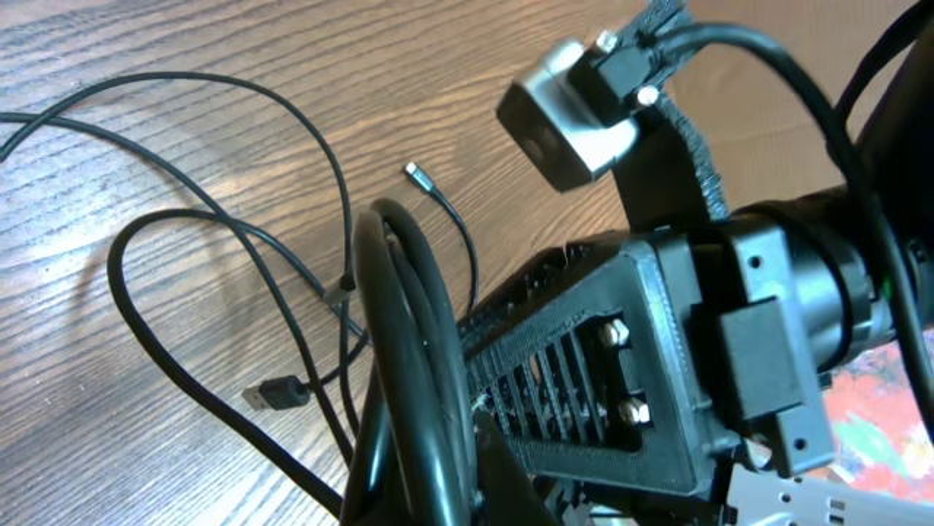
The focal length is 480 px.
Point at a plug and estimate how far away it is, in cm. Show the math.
Pixel: (280, 393)
Edges: (246, 400), (306, 389)
Size in pixels = sqrt((306 - 246)**2 + (400 - 389)**2) = 61 px
True size ~ 3.5 cm
Distance = focal length * true size / size in pixels = 480 * 3.5 / 61 = 27.5 cm
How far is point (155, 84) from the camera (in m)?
0.255
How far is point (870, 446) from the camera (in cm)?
87.1
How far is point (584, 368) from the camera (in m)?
0.130
